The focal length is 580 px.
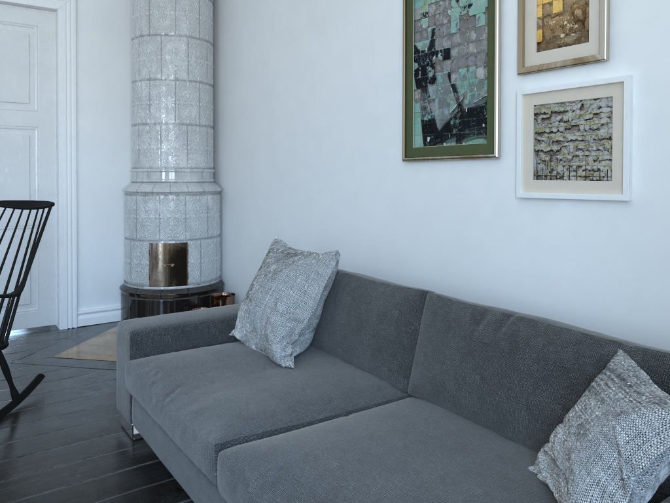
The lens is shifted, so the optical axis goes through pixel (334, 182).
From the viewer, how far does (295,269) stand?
248 centimetres

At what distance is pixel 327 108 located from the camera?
3.27 meters

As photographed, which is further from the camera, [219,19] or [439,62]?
[219,19]

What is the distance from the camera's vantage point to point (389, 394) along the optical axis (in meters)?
2.08

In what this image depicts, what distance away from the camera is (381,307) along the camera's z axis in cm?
227

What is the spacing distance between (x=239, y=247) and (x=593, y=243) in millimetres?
2758

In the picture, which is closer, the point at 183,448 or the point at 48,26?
the point at 183,448

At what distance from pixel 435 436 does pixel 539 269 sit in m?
0.77

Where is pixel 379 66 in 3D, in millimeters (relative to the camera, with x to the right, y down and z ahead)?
(225, -582, 2886)

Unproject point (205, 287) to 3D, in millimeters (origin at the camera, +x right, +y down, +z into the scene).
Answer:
(-941, 760, 4196)

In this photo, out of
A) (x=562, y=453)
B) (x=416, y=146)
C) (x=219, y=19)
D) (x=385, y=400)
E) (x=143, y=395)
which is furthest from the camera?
(x=219, y=19)

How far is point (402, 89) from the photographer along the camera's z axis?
107 inches

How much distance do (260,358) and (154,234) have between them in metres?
1.96

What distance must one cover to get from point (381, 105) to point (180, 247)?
6.52 feet

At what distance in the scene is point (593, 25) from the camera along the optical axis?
1.95 meters

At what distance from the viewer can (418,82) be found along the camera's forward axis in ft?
8.72

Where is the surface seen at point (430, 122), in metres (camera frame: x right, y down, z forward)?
(0.43, -0.27, 2.60)

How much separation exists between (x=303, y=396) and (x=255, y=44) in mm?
2652

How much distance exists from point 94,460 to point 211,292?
76.1 inches

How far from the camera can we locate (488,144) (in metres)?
2.32

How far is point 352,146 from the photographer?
3.08m

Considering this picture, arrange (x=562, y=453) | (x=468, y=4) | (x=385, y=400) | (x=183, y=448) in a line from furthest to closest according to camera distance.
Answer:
1. (x=468, y=4)
2. (x=385, y=400)
3. (x=183, y=448)
4. (x=562, y=453)

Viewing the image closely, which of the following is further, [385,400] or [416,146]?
[416,146]
